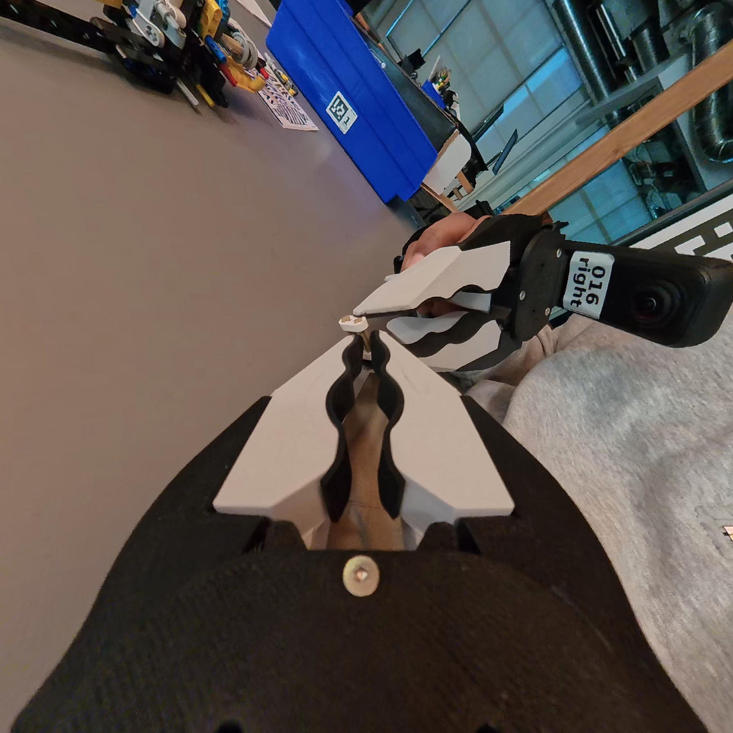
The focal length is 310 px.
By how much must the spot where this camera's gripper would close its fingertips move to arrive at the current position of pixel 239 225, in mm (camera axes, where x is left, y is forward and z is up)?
(86, 57, 82)

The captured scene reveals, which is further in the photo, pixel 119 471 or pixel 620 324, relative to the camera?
pixel 620 324

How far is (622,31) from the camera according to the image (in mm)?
3545

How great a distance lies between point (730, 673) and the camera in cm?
12.0

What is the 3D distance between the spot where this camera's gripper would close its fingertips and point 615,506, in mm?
171

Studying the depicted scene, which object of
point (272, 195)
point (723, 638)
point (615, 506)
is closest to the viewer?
point (723, 638)

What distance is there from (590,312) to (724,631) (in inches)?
6.42

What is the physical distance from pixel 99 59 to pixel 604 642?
32.7cm

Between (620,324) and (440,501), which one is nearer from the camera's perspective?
(440,501)

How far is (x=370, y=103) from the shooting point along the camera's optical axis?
427 mm

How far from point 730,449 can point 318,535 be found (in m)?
0.218

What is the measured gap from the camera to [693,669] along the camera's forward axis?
0.412 ft

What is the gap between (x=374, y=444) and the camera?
0.696 feet

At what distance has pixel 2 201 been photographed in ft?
0.374

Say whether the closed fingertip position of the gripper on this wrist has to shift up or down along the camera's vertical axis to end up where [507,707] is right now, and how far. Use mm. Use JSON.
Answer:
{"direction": "down", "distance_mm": 57}

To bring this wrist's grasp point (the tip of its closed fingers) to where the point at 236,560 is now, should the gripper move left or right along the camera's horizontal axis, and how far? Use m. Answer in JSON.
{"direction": "left", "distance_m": 0.022}

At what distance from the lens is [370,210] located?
42.9 centimetres

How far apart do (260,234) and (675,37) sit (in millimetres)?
5096

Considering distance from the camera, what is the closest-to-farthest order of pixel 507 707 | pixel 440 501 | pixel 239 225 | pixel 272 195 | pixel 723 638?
pixel 507 707 → pixel 440 501 → pixel 723 638 → pixel 239 225 → pixel 272 195

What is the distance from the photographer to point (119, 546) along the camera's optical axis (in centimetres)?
9.5

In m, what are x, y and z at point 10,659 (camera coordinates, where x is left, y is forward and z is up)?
(0.084, 0.072, -0.069)

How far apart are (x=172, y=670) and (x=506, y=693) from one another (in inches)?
1.71

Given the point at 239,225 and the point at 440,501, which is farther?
the point at 239,225

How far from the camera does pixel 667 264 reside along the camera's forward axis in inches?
6.19

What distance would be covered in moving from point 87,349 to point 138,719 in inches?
4.57

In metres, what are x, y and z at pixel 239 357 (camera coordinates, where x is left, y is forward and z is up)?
(0.066, 0.159, 0.004)

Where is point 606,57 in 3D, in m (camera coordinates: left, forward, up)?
(-3.299, 4.228, 4.254)
